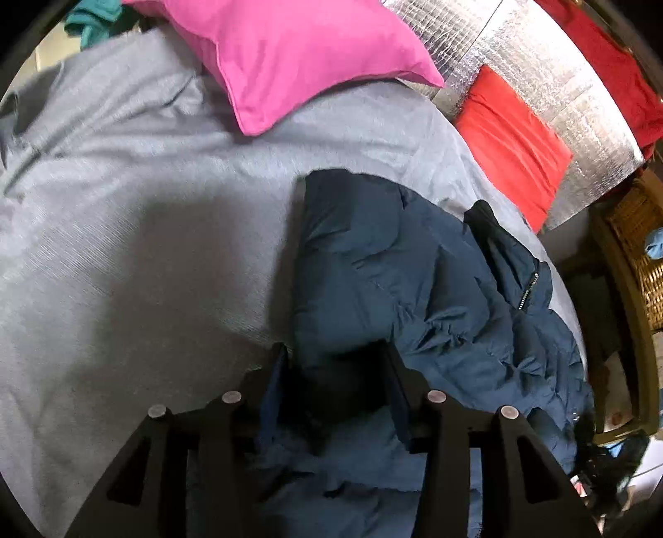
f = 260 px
Q: Which of the red cushion at [514, 145] and the grey-covered bed at [124, 248] is at the greater distance from the camera?
[A] the red cushion
[B] the grey-covered bed
A: A
Q: what depth is the spot at [337, 425] at
[A] 6.1 cm
[B] 15.8 cm
[C] 9.8 cm
A: C
Q: Tell me the distance between the red cushion at [514, 145] and the grey-covered bed at [124, 248].
[A] 119.3 cm
[B] 77.0 cm
A: B
Q: What's the depth to the spot at [294, 243]?
[A] 17.1 cm
[B] 26.6 cm
A: A
Q: The spot at [483, 299] is how far from the camera?
[A] 26.5 cm
[B] 15.1 cm
A: B
Q: What's the distance from my viewpoint to the spot at [229, 463]?
[A] 2.8 cm
[B] 13.6 cm
[C] 8.0 cm
[D] 4.8 cm
A: D
